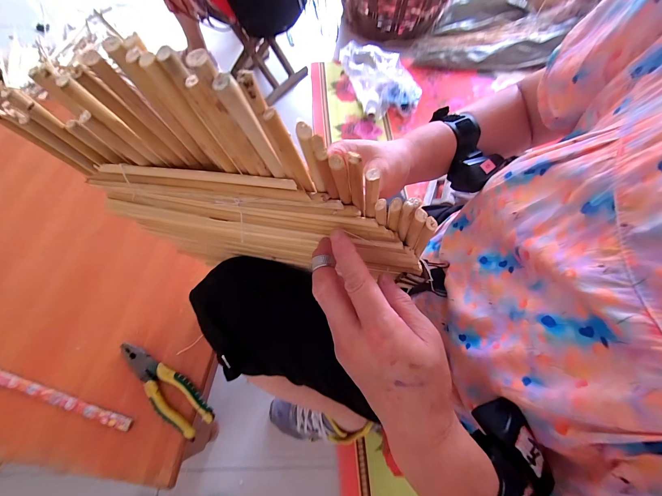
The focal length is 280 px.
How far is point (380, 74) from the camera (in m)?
0.909
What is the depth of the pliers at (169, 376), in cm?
43.1
